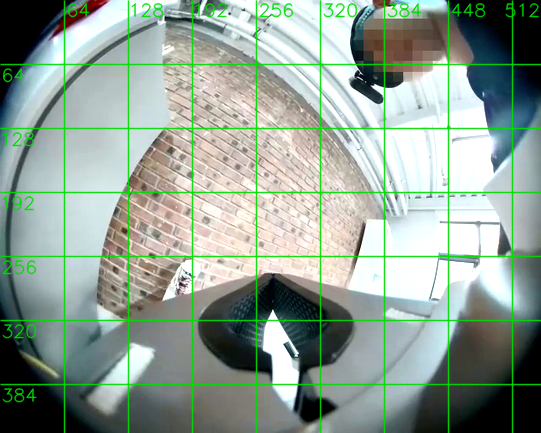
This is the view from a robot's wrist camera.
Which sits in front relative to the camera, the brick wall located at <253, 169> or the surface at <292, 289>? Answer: surface at <292, 289>
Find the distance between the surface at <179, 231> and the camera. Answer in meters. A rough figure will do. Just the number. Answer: 0.55
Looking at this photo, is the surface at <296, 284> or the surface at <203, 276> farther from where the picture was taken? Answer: surface at <203, 276>
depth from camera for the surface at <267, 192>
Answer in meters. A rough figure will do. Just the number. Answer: 0.78
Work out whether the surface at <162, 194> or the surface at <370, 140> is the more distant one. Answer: surface at <370, 140>
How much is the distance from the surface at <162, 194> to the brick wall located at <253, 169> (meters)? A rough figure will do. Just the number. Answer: 0.50
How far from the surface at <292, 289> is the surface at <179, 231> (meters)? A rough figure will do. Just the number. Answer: 0.66
